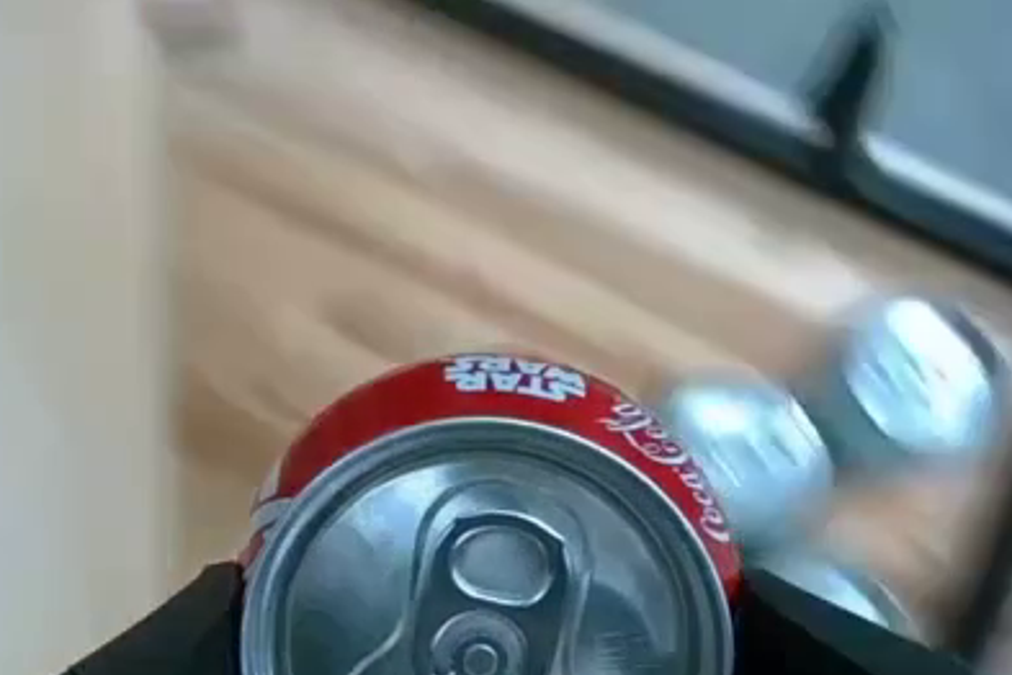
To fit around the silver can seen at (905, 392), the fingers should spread 6.7 cm.
